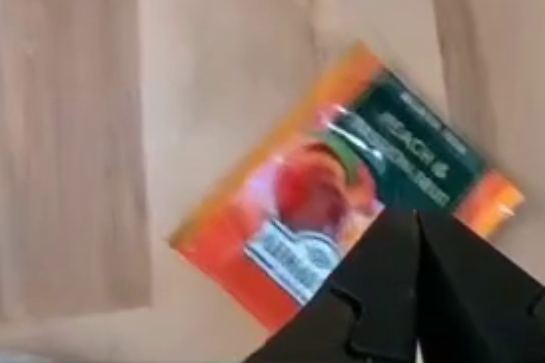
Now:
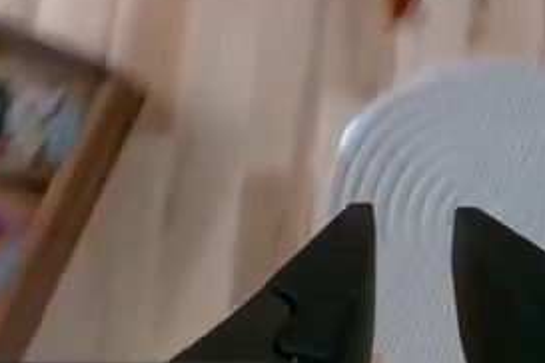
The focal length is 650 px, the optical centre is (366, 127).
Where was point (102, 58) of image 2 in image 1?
out of view
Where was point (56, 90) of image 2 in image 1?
out of view
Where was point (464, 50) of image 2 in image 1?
out of view
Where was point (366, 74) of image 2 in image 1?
out of view
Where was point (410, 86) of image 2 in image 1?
out of view
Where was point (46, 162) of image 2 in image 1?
out of view
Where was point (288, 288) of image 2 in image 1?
on the gripper
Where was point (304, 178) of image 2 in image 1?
out of view
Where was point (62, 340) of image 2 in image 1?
out of view
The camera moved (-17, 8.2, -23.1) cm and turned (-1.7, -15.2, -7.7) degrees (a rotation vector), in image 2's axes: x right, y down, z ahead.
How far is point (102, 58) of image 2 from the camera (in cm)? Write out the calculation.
Match in image 1: out of view, so can't triangulate
Depth by eye ≈ 39.1 cm
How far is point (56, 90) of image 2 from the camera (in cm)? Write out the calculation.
Match in image 1: out of view, so can't triangulate
Depth by eye ≈ 33.7 cm
